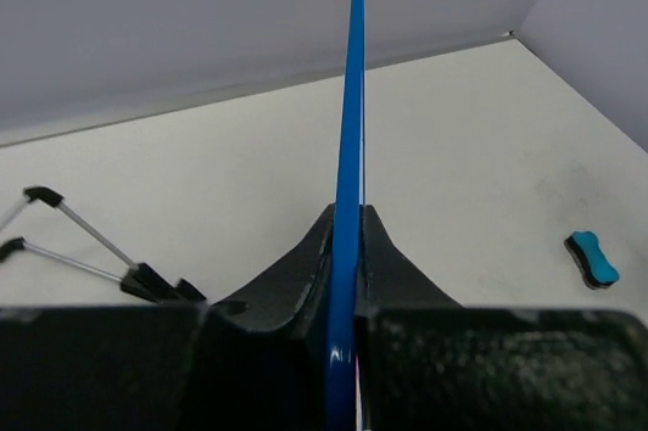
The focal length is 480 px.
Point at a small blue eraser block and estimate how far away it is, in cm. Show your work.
Position in the image: (582, 244)
Edges: (575, 233), (607, 286)
Apparent size = sqrt((607 - 575)^2 + (286 - 233)^2) = 62 px
Actual size ≈ 7.2 cm
Depth = focal length * actual size / apparent size = 480 * 7.2 / 62 = 55.7 cm
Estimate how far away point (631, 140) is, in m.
0.825
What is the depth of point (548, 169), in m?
0.702
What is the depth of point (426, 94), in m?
0.743
